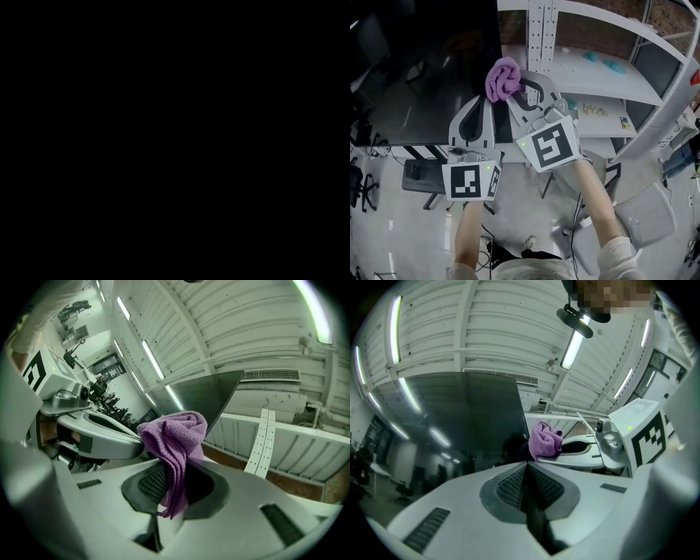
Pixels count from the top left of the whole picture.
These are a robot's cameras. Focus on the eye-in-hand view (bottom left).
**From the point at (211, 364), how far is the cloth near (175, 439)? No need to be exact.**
153 cm

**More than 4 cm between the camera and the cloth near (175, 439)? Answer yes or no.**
yes

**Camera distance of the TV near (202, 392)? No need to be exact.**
25 cm

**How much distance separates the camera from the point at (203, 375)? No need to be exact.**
169 cm

